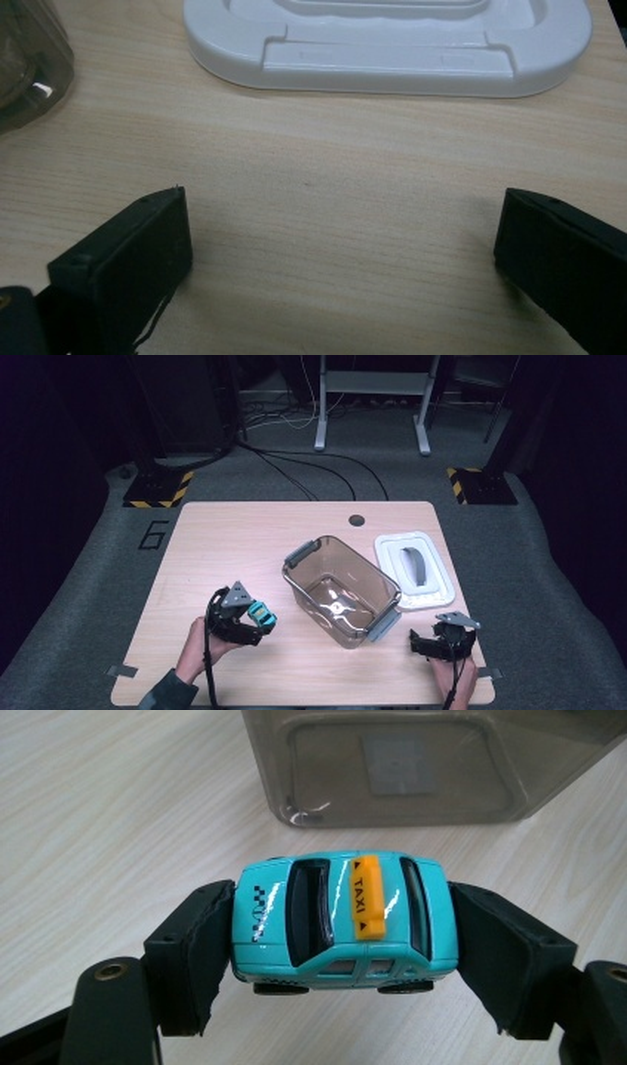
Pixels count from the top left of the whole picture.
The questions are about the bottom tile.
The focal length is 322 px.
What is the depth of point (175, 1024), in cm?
6.7
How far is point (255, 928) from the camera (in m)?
0.08
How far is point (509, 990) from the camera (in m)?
0.07
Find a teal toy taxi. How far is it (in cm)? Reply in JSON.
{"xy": [340, 922], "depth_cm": 7.7}
